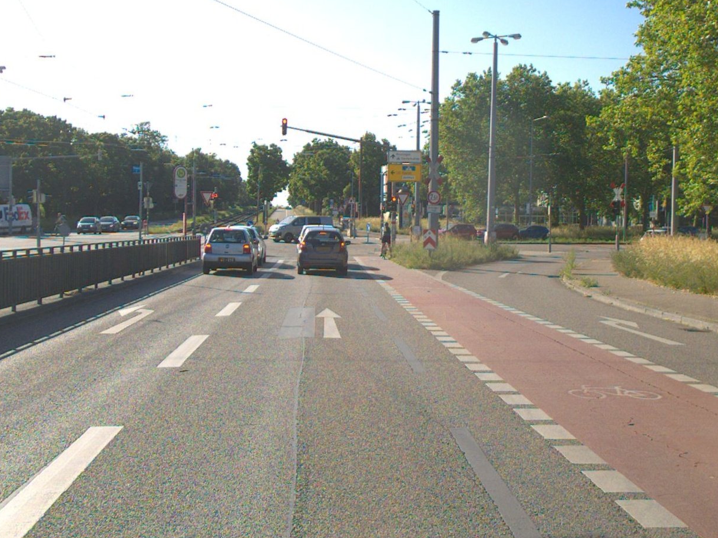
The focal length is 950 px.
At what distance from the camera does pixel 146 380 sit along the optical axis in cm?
960

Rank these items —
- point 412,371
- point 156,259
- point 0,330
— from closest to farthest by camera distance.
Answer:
point 412,371
point 0,330
point 156,259

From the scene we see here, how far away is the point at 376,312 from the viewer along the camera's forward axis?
17930 millimetres

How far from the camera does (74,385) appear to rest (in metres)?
9.19

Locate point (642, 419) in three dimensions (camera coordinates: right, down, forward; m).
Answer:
(2.39, 1.21, 8.12)

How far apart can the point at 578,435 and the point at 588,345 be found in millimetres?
6176

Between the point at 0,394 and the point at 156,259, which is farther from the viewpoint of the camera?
the point at 156,259

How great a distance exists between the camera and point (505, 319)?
1711 centimetres

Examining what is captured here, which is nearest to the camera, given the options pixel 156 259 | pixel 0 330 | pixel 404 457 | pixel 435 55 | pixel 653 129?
pixel 404 457

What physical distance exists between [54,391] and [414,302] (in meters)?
12.2

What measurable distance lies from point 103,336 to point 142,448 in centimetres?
685

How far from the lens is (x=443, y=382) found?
992 cm

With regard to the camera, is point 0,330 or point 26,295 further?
point 26,295

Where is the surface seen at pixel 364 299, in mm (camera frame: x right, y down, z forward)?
(123, 650, 21110)

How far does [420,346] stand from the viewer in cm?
1278

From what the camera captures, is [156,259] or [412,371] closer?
[412,371]

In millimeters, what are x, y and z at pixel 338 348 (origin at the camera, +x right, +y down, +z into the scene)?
(-274, 986, 12486)

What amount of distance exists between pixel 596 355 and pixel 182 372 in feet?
17.8

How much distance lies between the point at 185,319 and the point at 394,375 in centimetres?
637

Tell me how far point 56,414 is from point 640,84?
41.5m

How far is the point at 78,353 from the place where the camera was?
11.5m

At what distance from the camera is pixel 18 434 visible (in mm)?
7200

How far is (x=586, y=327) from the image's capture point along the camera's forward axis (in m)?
16.1
